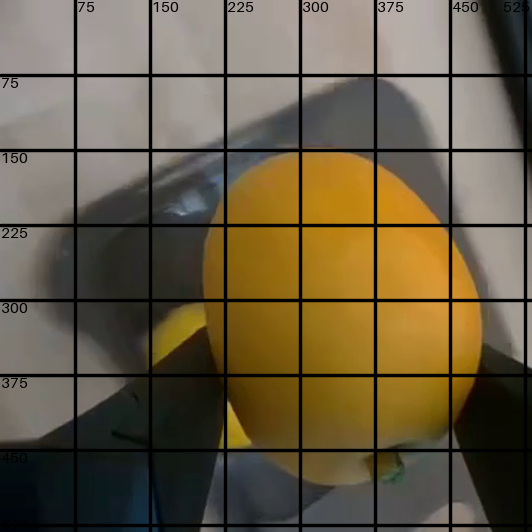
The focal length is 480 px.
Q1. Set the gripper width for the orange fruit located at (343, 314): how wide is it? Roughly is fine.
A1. I'd put it at 0.05 metres.

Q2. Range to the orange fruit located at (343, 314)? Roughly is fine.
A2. Depth: 0.08 metres.

